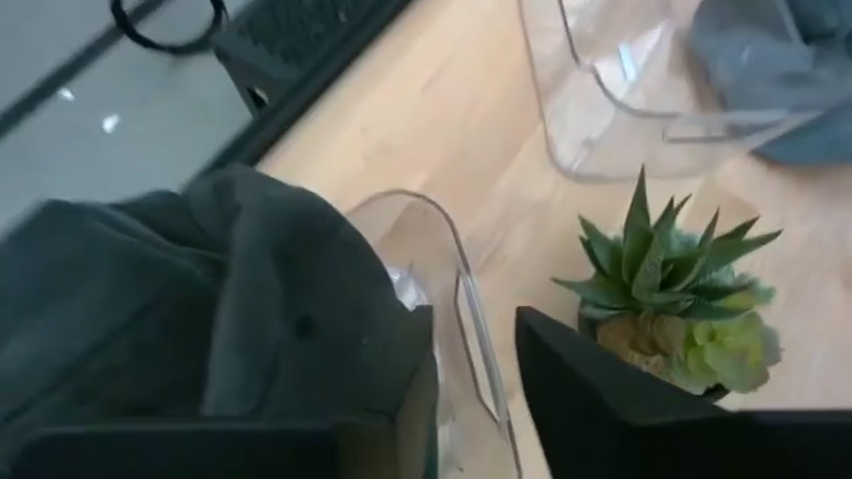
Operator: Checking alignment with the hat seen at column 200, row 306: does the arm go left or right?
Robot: Left
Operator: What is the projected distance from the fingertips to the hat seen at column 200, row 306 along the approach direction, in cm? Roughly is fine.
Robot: 4 centimetres
